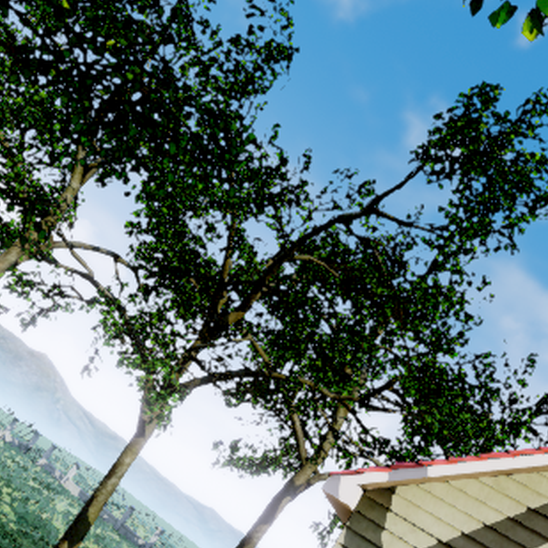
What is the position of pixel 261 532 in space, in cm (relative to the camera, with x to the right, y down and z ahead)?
(-52, 1258, 2707)

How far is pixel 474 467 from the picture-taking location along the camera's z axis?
25.4 ft

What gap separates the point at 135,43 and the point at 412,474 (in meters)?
6.44

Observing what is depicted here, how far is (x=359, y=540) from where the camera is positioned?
25.6ft

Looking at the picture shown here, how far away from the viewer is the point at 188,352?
22.8 m

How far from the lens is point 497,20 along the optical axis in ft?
20.6

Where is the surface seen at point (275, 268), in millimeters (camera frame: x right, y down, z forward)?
(149, -166, 23832)

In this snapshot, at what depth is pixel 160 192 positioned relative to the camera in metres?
7.71

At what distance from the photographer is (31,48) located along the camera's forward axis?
5.11 metres

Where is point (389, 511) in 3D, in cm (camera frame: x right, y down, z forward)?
(167, 341, 793)

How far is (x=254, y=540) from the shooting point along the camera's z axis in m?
26.9

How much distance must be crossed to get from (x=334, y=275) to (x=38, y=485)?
1055 inches

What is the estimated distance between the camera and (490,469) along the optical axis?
7.66m

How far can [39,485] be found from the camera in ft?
127
